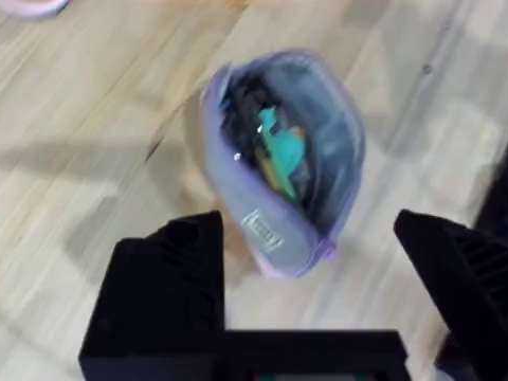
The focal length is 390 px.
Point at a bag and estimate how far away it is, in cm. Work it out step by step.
Position in the image: (310, 127)
Edges: (237, 66), (338, 239)
Apparent size = sqrt((338 - 237)^2 + (239 - 66)^2) = 200 px
True size: about 18.5 cm
Depth = focal length * true size / apparent size = 390 * 18.5 / 200 = 36.1 cm
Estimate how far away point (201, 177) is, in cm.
39.1
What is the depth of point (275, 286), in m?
0.407
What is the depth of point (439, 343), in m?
0.463
